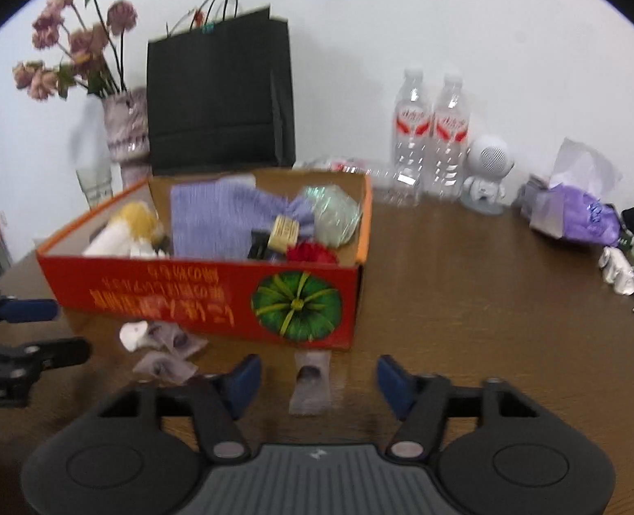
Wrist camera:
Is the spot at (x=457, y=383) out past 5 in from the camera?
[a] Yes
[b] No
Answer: a
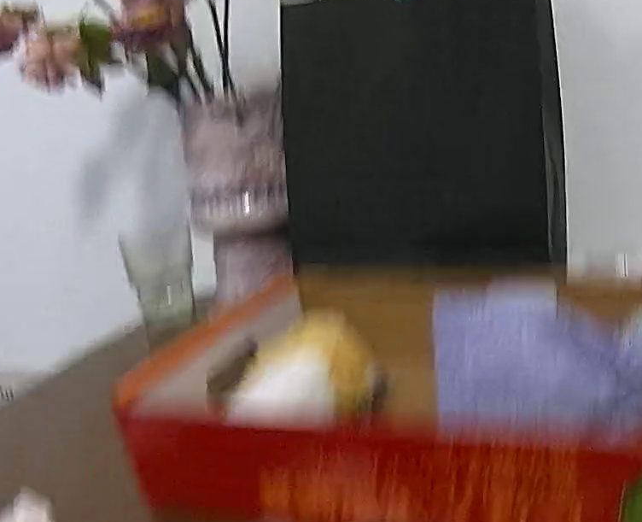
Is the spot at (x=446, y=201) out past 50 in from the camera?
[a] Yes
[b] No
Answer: b
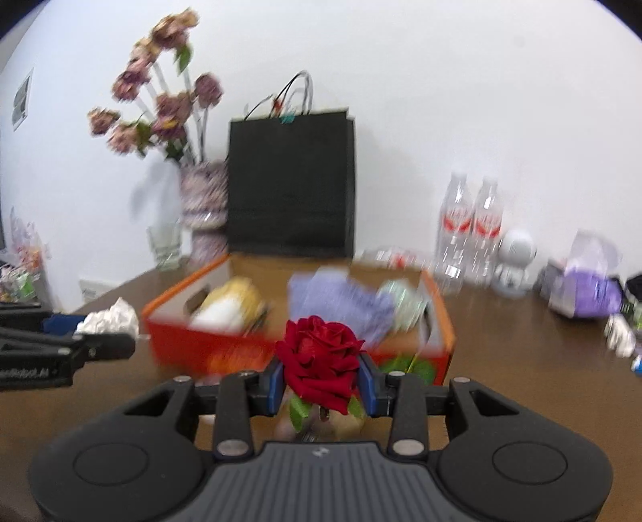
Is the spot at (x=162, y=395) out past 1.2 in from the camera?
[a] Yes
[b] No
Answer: a
